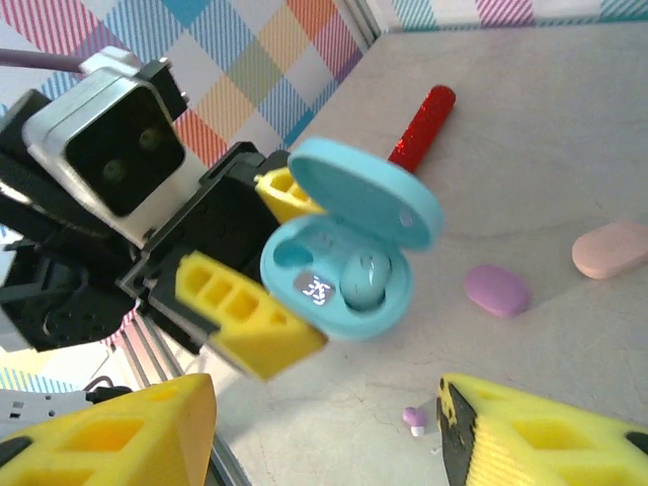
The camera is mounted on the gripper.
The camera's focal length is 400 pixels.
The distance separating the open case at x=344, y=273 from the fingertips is 5 centimetres.
